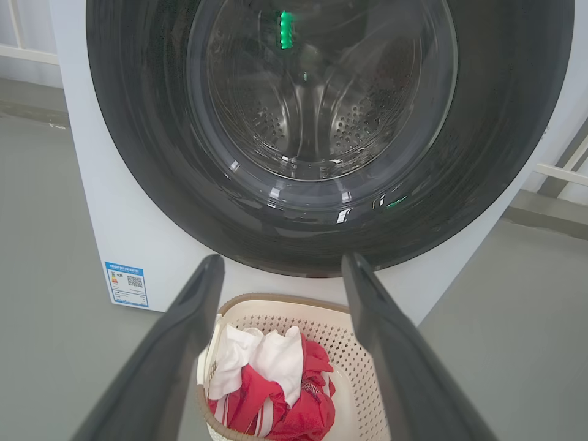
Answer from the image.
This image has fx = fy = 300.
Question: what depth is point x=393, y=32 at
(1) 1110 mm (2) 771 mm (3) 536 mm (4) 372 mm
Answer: 4

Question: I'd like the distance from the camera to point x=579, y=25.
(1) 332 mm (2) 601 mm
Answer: 1

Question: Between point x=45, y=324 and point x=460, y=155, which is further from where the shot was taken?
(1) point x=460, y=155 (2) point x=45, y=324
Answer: 2

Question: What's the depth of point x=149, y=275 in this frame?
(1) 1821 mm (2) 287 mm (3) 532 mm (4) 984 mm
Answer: 3

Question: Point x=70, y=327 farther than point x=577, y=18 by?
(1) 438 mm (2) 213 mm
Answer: 2

